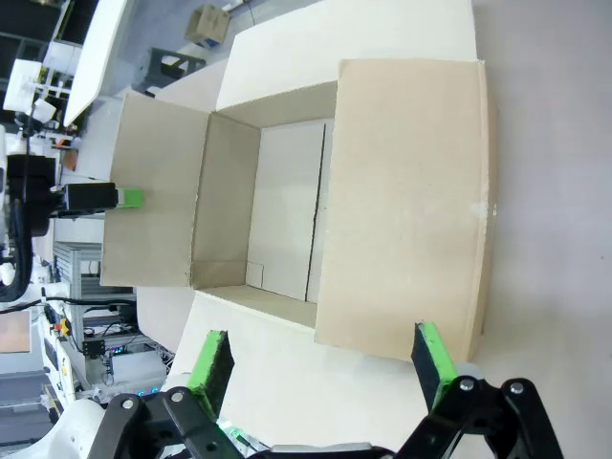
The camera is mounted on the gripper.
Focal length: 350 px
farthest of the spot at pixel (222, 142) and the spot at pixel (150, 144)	spot at pixel (222, 142)
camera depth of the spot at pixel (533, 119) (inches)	11.4
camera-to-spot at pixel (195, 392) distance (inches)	3.9
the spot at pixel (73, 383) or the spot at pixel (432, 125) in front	spot at pixel (432, 125)
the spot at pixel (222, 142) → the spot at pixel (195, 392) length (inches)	16.4
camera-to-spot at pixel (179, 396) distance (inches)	3.6
